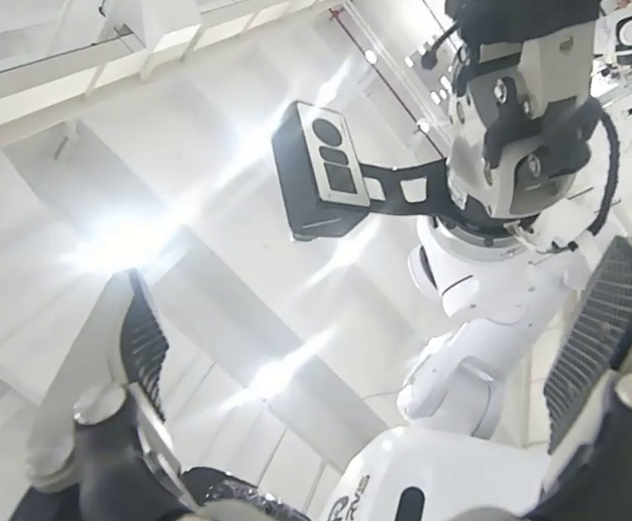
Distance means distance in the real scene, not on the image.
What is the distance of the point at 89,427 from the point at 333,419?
6.307m

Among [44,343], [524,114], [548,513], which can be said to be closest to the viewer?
[548,513]

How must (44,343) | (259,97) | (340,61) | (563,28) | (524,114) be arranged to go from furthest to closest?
(340,61), (259,97), (44,343), (524,114), (563,28)

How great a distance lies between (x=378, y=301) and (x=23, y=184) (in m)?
4.174

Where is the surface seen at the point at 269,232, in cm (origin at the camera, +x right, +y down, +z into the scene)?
(-54.1, -36.9, 571.0)

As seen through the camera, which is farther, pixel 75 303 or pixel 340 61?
pixel 340 61

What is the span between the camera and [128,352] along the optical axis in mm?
101

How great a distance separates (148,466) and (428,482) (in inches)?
16.84

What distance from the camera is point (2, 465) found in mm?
4261

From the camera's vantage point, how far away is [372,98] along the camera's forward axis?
721.3 centimetres

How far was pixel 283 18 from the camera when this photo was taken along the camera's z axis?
6.648 m

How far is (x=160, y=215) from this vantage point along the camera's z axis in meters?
5.445

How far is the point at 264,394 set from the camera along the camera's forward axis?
583.1cm

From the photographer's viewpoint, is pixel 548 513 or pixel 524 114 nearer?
pixel 548 513

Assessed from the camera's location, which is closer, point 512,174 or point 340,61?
point 512,174

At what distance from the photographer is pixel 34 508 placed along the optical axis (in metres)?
0.076

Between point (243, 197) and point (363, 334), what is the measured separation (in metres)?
2.308

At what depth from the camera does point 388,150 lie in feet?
23.282

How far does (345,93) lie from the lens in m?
6.990

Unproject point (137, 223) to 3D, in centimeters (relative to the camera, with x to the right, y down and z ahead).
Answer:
(-205.2, -45.8, 550.7)

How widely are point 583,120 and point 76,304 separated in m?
5.360

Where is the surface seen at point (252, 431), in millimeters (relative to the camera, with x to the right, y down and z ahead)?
(-729, 2074, 5735)

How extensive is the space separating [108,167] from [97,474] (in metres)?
5.819
